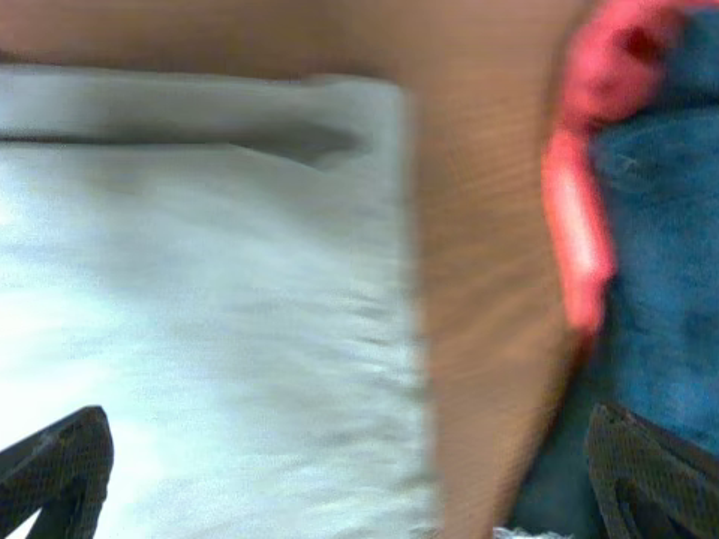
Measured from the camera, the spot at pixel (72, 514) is 8.2 cm away.
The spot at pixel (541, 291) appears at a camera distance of 26.6 cm.
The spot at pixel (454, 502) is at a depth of 25.4 cm.
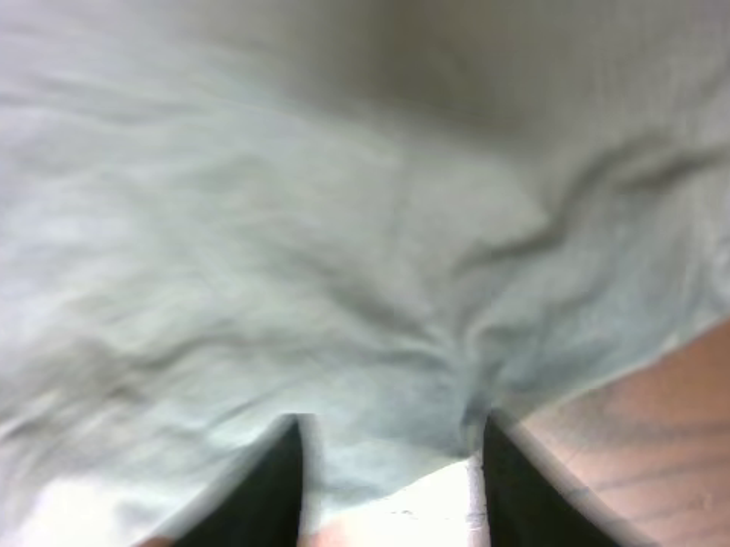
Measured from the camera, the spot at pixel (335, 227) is 19.9 cm away.
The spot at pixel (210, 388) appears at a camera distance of 22.2 cm.
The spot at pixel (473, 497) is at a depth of 22.0 cm.
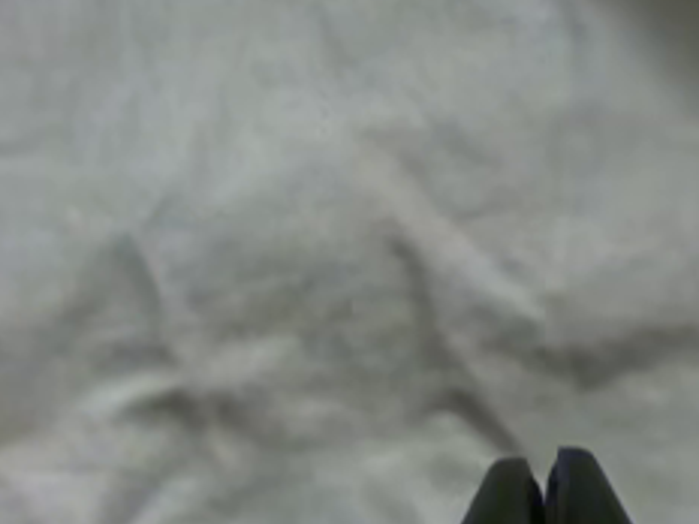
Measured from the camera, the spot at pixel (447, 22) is 14.9 cm away.
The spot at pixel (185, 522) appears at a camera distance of 18.0 cm.
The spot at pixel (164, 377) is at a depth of 17.3 cm.
